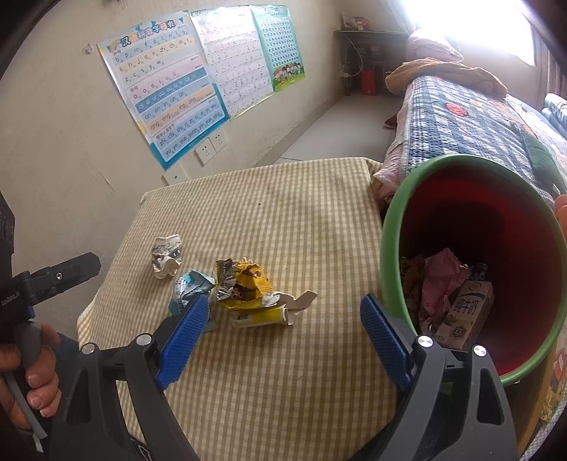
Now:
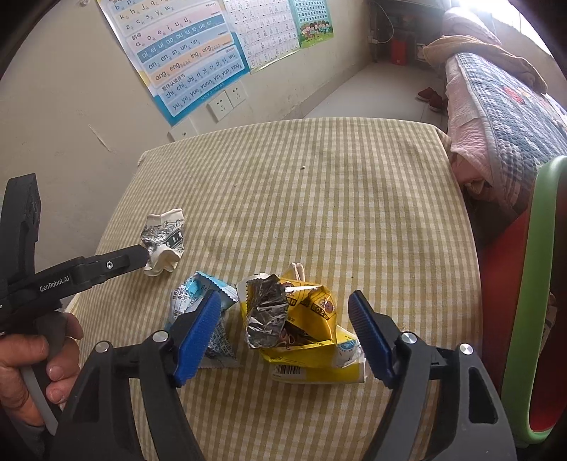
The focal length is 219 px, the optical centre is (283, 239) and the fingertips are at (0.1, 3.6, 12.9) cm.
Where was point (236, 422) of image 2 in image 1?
[214, 370]
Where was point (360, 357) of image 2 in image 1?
[280, 305]
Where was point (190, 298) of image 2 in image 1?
[186, 285]
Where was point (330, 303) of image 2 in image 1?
[259, 272]
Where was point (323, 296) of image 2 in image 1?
[256, 269]
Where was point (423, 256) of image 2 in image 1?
[336, 252]
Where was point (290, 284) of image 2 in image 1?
[238, 263]
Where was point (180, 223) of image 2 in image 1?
[178, 244]
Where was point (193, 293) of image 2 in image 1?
[188, 282]
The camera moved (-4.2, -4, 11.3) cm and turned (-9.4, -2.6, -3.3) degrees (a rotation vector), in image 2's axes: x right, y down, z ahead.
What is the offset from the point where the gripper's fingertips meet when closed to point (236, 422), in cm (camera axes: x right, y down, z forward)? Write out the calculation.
Same point in image 1: (214, 370)
Lens distortion: too large to triangulate
Estimated depth ≈ 13.4 cm
Right of the camera ≈ -4.0 cm
Down from the camera ≈ 15.6 cm
Offset = (right, down, depth) − fingertips = (-4.0, 15.6, 13.4) − (0.1, 3.6, 12.9) = (-4.1, 12.0, 0.5) cm
Would the fingertips close on that exact spot? no
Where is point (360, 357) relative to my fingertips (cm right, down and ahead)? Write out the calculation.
Same point in image 1: (280, 305)
Lens distortion: too large to triangulate
Estimated depth ≈ 11.0 cm
Right of the camera ≈ 4.6 cm
Down from the camera ≈ 7.0 cm
Offset = (right, down, depth) − fingertips = (4.6, 7.0, 11.0) − (0.1, 3.6, 12.9) = (4.5, 3.4, -1.9) cm
Would the fingertips close on that exact spot? no
